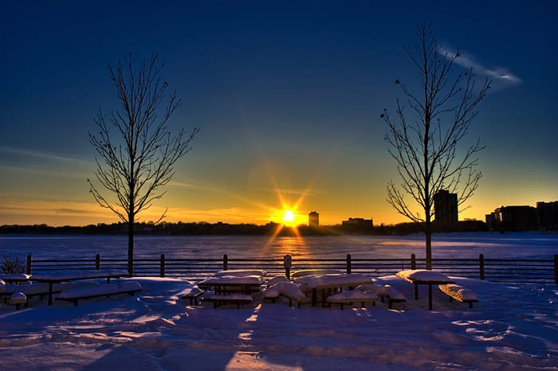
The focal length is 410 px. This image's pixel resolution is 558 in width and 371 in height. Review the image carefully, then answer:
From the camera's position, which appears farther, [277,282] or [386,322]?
[277,282]

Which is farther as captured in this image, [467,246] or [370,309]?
[467,246]

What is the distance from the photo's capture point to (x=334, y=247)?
77062mm

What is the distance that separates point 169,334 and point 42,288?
19.4 feet

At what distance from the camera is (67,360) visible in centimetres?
644

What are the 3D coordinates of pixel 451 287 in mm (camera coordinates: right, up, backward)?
(4689, -2761, -11195)

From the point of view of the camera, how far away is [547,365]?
6230 mm

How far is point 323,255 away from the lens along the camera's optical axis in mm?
51125

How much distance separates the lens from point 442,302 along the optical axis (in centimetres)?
1147

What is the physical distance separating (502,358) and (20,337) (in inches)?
331

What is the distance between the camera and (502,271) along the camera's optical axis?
28812 millimetres

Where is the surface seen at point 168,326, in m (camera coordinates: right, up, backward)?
(-2.31, -2.96, -8.62)

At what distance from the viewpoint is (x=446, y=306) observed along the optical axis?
10.9 metres

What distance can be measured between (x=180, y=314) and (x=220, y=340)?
2455 millimetres

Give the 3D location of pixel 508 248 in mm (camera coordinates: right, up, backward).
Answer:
(33126, -9160, -59562)

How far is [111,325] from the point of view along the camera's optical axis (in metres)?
8.77

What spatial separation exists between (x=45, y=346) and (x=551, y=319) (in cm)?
1031

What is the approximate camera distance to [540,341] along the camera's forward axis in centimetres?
740

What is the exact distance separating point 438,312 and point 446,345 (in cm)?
270

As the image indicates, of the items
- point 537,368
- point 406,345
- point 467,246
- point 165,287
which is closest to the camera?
point 537,368

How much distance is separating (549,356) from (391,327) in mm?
2814

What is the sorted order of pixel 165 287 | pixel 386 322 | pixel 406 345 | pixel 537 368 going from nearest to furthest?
pixel 537 368, pixel 406 345, pixel 386 322, pixel 165 287

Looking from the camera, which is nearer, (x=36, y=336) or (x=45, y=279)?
(x=36, y=336)
